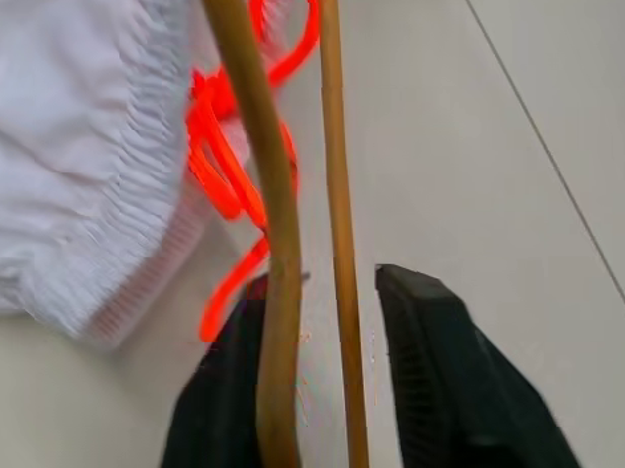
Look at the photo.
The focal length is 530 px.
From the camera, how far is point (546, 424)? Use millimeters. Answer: approximately 65 mm
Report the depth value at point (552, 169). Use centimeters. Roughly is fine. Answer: approximately 32 cm
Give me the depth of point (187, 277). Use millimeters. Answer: approximately 183 mm
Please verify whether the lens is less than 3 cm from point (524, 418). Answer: no
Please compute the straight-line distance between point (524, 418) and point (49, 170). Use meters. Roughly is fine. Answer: approximately 0.15 m
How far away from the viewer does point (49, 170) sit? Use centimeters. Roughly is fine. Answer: approximately 16 cm
